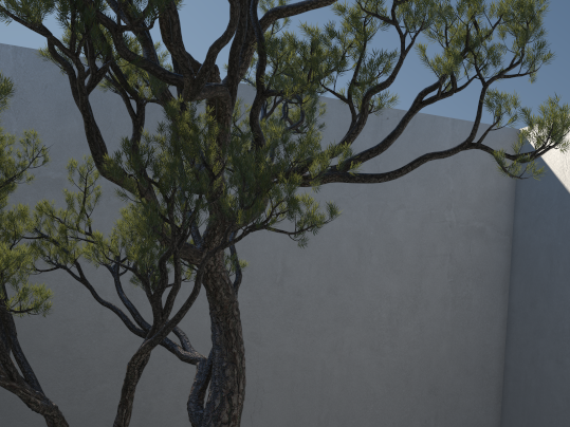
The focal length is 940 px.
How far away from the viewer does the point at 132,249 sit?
10.2 ft

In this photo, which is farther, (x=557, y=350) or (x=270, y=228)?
(x=557, y=350)

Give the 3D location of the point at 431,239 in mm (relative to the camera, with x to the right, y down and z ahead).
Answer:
(1132, 197, 7194)

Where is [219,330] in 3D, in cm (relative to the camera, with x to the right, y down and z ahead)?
(-25, 45, 362)

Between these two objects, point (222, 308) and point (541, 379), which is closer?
point (222, 308)

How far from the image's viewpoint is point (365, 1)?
2.89 metres

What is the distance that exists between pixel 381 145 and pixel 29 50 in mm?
3861

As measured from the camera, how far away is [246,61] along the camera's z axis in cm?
339

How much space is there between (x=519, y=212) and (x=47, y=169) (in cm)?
359

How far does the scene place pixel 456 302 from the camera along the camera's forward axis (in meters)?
7.22

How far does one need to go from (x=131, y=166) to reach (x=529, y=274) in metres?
4.87

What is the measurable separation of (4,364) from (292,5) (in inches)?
61.0

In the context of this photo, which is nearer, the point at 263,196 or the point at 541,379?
the point at 263,196

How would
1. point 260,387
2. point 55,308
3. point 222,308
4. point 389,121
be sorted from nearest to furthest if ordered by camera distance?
1. point 222,308
2. point 55,308
3. point 260,387
4. point 389,121

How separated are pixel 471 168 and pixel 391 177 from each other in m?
4.44

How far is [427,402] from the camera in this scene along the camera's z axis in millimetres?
7063

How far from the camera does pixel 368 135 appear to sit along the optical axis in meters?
7.09

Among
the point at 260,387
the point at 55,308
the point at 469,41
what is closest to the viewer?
the point at 469,41

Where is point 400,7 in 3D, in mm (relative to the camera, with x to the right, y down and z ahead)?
(326, -573, 2708)

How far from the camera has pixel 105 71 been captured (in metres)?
2.95

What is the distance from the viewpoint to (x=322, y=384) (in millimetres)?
6787

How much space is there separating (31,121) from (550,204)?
3737 mm

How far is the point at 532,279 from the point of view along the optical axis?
7.10 meters
